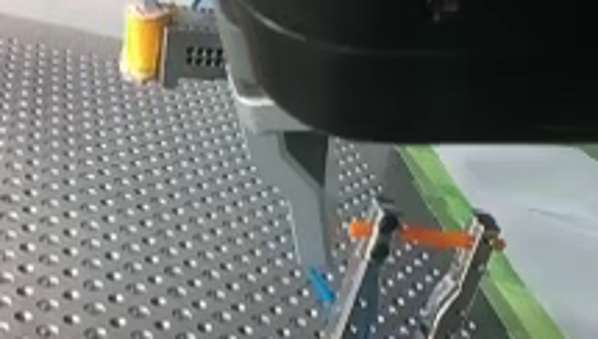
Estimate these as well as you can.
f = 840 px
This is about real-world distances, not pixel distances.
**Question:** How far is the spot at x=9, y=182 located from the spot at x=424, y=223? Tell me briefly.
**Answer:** Roughly 0.271 metres.

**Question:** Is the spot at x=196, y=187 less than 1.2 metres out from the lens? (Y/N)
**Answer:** Y.

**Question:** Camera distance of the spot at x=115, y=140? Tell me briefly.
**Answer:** About 0.598 metres.

